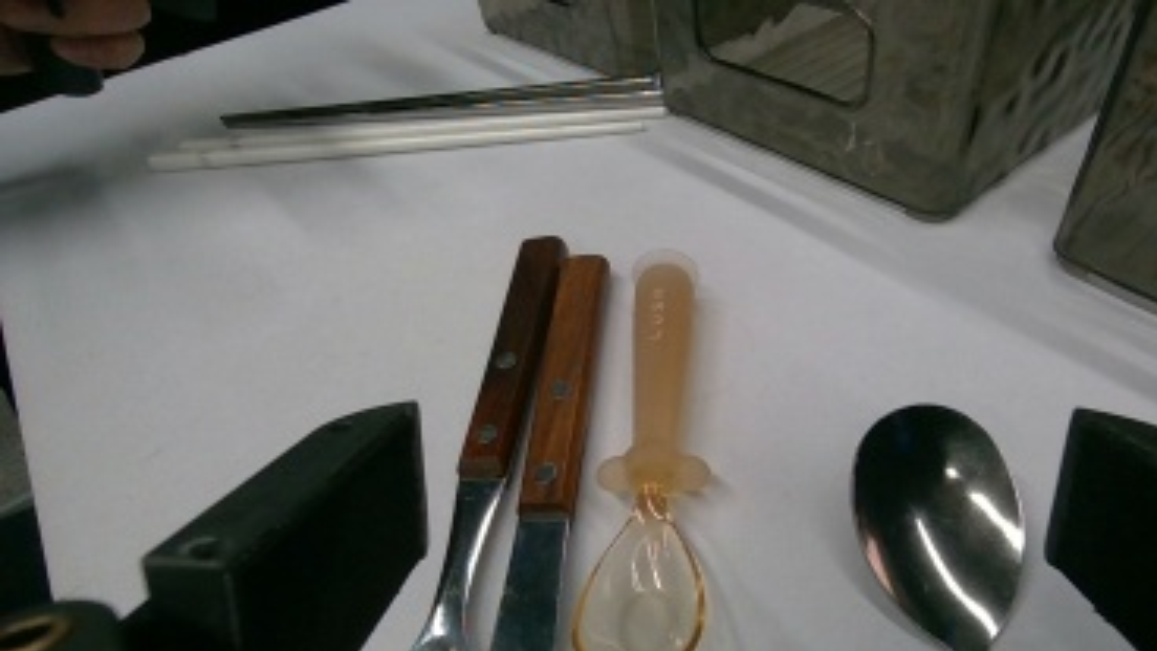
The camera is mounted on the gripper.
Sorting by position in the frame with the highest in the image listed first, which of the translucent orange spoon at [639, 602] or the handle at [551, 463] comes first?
the handle
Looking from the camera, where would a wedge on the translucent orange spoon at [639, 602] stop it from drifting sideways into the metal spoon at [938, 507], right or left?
right
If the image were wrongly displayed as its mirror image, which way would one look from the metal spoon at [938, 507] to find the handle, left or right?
right
